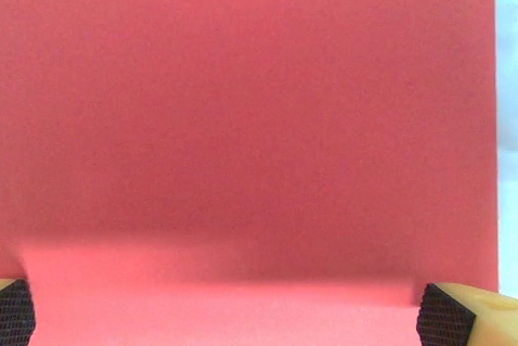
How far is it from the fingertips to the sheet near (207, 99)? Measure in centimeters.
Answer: Roughly 4 cm.
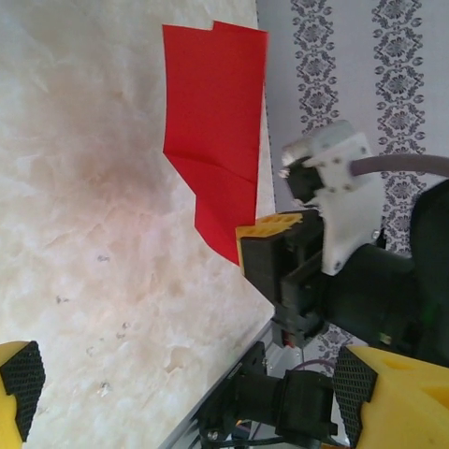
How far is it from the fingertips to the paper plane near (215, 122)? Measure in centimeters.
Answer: Roughly 21 cm.
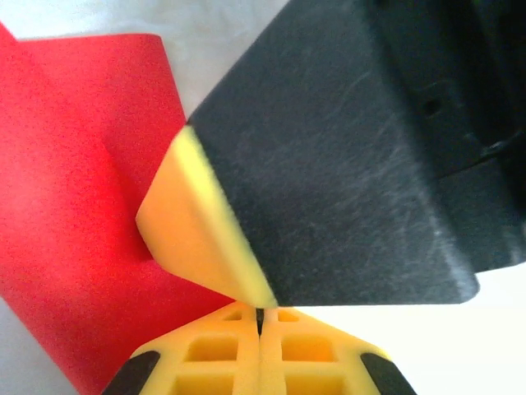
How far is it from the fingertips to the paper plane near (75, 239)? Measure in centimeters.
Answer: Roughly 5 cm.
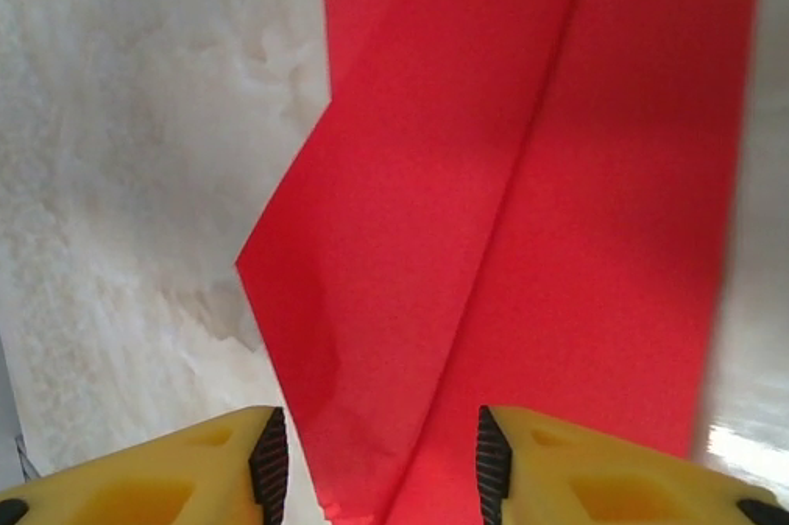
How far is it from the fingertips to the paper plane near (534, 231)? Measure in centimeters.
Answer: Roughly 6 cm.
